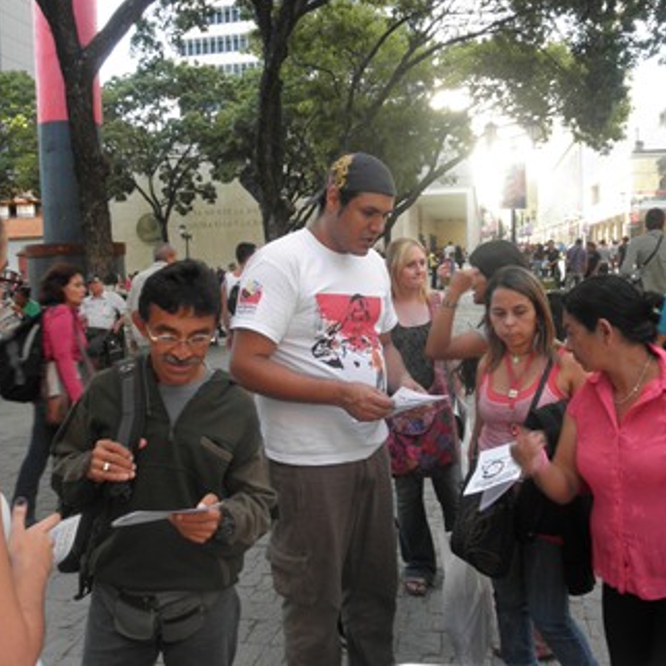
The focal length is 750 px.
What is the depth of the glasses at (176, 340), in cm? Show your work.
Edge pixels: (148, 339), (213, 341)
Physical size ≈ 14.3 cm
Apparent size = √((213 - 148)² + (341 - 339)²) = 65 px
Depth = focal length · physical size / apparent size = 750 · 14.3 / 65 = 165.0 cm
